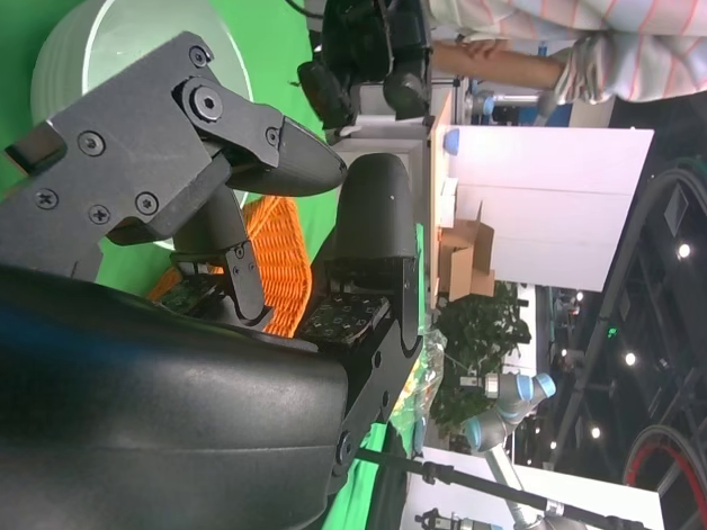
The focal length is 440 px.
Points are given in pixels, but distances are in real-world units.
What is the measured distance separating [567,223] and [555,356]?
3.221 metres

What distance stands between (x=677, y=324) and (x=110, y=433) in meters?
5.060

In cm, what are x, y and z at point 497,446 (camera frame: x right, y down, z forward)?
(52.6, 66.5, 158.8)

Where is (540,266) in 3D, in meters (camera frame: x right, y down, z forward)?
(1.185, 0.007, 2.748)

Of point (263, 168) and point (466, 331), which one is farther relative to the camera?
point (466, 331)

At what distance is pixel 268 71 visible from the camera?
2.010ft

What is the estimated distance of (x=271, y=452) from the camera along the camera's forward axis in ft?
0.267

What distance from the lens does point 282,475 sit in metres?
0.083

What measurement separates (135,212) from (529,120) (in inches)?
118.77

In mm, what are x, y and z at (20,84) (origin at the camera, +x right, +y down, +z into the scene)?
(-224, -122, 294)

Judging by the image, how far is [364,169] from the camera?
14.8cm

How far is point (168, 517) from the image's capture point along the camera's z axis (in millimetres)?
68

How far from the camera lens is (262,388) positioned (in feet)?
0.262

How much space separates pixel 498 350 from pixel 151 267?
178.92 inches

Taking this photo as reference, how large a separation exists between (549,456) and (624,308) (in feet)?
7.155

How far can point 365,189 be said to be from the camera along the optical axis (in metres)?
0.146

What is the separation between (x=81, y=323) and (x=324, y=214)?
31.75 inches

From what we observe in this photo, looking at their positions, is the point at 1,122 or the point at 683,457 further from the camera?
the point at 683,457

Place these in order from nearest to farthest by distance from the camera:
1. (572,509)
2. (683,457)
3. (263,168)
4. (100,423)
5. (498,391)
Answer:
(100,423) < (263,168) < (572,509) < (498,391) < (683,457)

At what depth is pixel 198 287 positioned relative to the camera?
0.156 m

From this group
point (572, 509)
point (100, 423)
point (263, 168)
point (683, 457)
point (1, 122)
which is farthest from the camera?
point (683, 457)

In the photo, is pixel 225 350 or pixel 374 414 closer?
pixel 225 350

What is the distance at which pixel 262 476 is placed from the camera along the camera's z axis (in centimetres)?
8.0
